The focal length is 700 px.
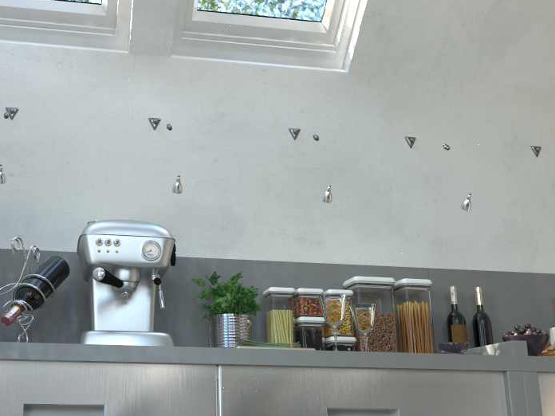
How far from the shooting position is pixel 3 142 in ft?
8.78

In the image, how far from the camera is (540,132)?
347 centimetres

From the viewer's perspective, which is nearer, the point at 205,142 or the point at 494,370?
the point at 494,370

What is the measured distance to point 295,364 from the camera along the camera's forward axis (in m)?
2.18

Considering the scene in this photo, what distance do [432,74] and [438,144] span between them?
331mm

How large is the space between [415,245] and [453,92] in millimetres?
773

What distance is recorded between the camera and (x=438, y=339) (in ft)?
9.79

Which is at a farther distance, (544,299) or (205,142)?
(544,299)

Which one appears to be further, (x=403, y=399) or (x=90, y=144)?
(x=90, y=144)

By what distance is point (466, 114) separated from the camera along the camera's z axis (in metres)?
3.38

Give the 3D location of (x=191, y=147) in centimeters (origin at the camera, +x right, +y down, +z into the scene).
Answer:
(-35, -25, 292)

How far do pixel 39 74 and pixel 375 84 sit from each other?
1.47 metres

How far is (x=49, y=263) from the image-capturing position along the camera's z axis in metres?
2.32

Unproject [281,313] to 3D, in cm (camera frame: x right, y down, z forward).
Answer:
(1, 40, 267)

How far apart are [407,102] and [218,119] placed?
0.88 meters

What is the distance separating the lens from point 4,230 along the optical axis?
257 cm

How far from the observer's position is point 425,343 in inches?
111

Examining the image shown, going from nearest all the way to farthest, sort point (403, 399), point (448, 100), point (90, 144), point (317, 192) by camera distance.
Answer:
point (403, 399) < point (90, 144) < point (317, 192) < point (448, 100)

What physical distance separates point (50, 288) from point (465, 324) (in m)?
1.66

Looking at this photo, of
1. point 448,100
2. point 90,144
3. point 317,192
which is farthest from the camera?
point 448,100

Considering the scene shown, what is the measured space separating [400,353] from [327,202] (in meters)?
0.66

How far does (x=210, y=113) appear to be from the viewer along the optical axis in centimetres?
299

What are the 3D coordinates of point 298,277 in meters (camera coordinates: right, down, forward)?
(0.08, 0.28, 2.88)
